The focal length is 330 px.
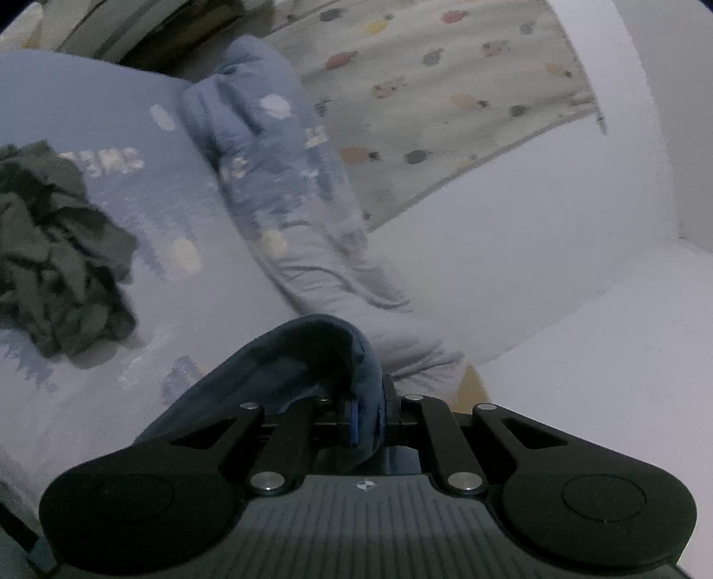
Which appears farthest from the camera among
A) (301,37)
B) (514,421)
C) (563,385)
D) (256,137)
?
(563,385)

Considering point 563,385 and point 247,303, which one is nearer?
point 247,303

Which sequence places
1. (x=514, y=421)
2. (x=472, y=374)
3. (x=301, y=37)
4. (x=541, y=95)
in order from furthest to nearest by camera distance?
(x=472, y=374) > (x=541, y=95) > (x=301, y=37) > (x=514, y=421)

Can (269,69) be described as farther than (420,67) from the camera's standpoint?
No

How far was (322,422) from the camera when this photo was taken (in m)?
0.09

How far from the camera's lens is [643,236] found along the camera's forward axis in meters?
1.51

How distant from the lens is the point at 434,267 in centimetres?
151.0

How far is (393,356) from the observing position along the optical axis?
1.03m

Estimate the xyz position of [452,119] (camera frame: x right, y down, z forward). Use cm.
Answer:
(35.9, -78.8, 122.7)

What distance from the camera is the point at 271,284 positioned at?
815mm

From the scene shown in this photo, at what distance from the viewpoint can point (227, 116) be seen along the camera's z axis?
0.69 m

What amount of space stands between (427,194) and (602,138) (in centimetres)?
106.0

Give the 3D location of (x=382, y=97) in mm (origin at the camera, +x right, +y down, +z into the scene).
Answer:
(59, -848, 1172)

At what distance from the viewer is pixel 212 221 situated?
66.9 centimetres

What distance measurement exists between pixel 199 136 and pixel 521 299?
1596mm

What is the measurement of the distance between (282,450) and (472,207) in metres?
1.50

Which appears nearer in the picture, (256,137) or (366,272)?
(256,137)

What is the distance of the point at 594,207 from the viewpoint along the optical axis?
1.42m

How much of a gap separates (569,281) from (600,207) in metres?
0.46

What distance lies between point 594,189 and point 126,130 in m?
1.93

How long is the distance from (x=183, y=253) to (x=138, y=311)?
0.616ft

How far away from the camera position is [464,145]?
127.9 centimetres

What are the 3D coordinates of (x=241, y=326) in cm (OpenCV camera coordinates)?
(-24.5, 4.4, 60.6)
